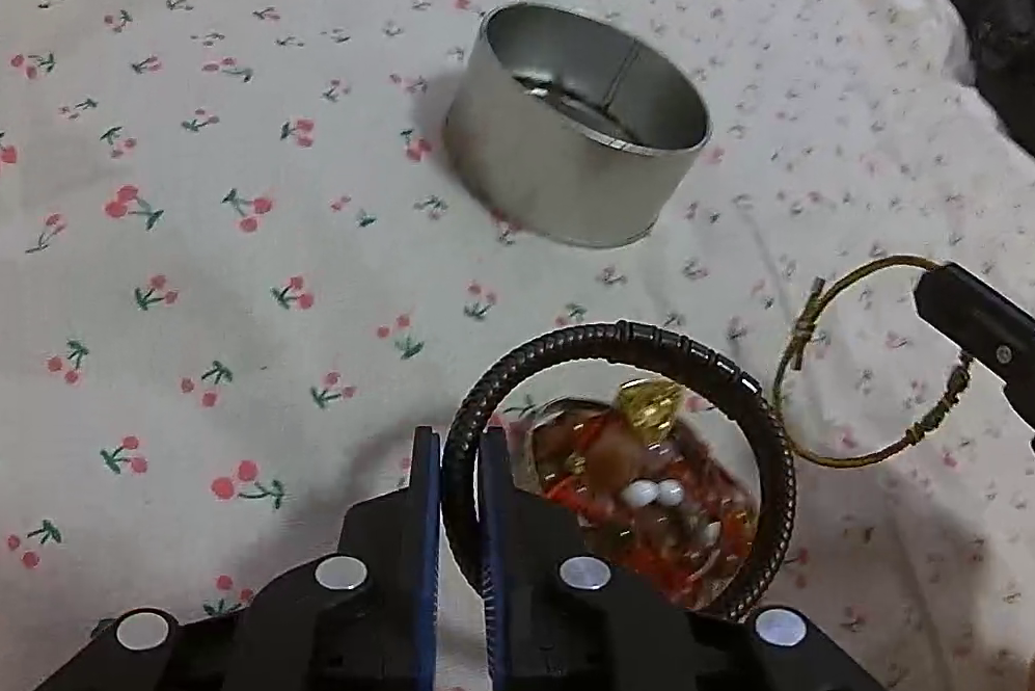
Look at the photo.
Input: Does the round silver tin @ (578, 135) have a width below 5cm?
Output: no
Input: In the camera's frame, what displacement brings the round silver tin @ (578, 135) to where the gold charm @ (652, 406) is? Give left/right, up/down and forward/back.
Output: 1.7cm right / 8.5cm down / 2.4cm back
